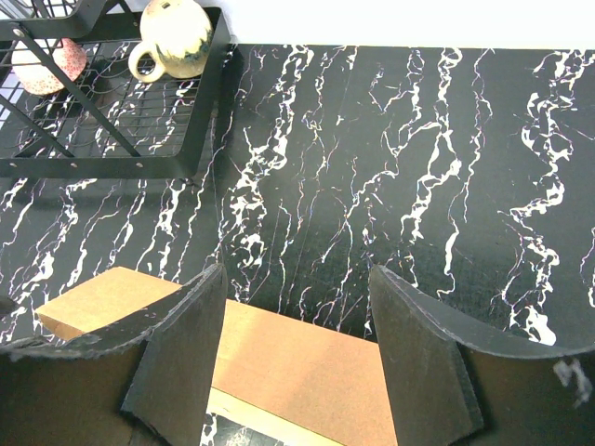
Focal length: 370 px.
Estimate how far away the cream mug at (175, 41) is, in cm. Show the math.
Physical size: about 9.5 cm
Opposite edges: (141, 41), (211, 41)
Apparent size = 211 - 141 = 70 px
Depth = focal length * physical size / apparent size = 370 * 9.5 / 70 = 50.2 cm
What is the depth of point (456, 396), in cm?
6.8
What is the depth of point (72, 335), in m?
0.204
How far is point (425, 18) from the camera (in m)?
0.483
